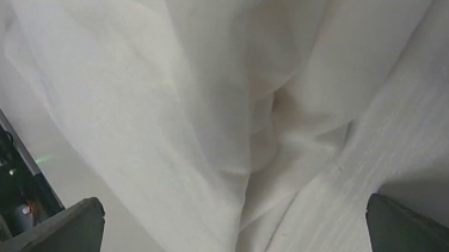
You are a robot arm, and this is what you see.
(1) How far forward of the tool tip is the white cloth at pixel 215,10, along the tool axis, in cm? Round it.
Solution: ~1 cm
